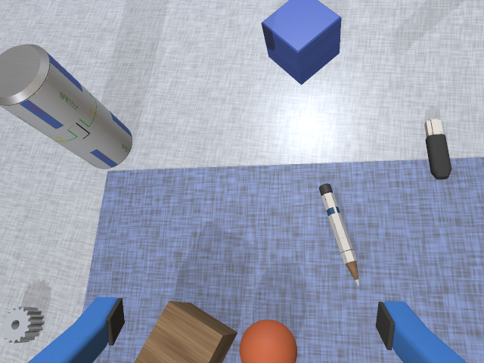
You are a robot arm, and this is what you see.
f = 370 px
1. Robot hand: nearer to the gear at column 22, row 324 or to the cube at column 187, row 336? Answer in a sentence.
Of the cube at column 187, row 336 and the gear at column 22, row 324, the fingertips are closer to the cube.
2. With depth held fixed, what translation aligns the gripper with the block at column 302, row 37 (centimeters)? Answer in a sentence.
The in-plane displacement between the gripper axis and the block at column 302, row 37 amounts to 4.6 cm to the right and 12.3 cm up.
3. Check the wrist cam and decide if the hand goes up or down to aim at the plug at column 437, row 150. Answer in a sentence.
For the fingers to point right at the plug at column 437, row 150, the wrist-cam view says move up.
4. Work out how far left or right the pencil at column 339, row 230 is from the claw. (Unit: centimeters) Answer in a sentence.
The lateral offset of the pencil at column 339, row 230 from the gripper fingertips is 7.4 cm to the right.
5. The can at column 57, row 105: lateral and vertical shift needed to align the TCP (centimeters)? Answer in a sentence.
Along its own axes, the gripper should go toward the can at column 57, row 105 by 14.8 cm to the left and 6.9 cm up.
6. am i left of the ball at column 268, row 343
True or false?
True.
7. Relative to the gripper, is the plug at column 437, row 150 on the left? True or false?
False.
